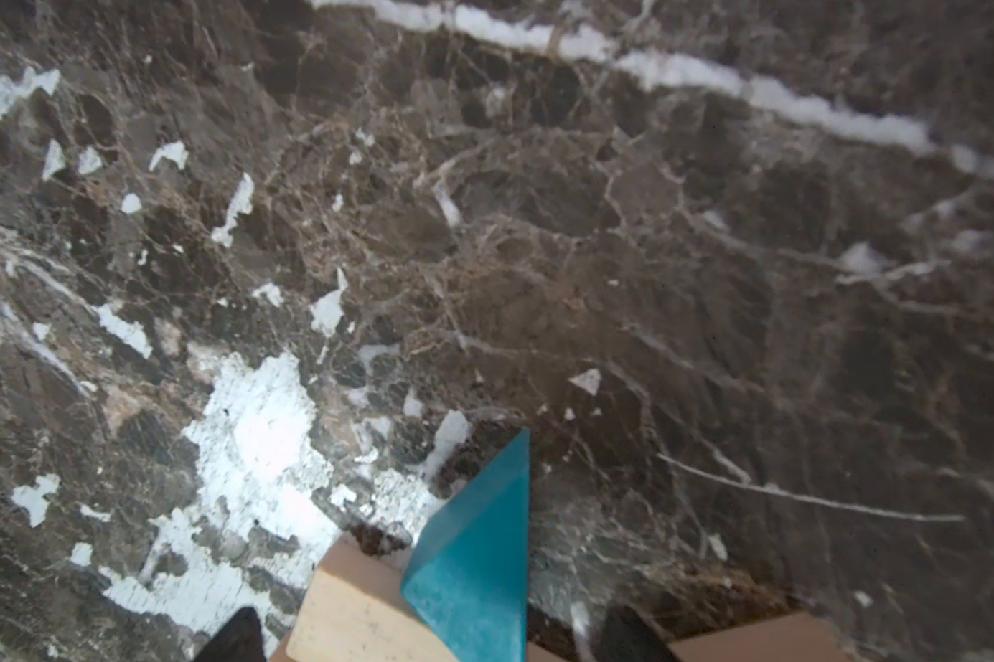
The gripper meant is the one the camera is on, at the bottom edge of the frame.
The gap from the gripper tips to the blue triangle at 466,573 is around 0.6 in.
